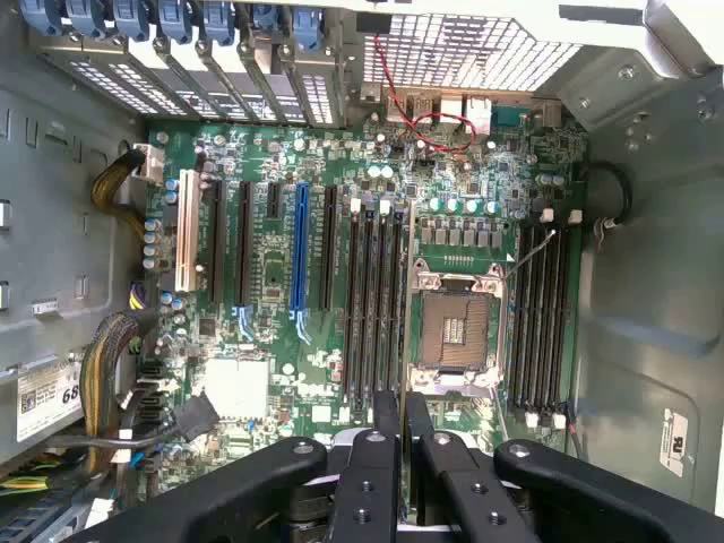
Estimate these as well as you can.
1. Find a CPU socket and give the pixel.
(454,328)
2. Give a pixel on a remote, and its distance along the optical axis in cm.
not in this picture
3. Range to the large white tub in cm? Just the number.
large white tub not visible
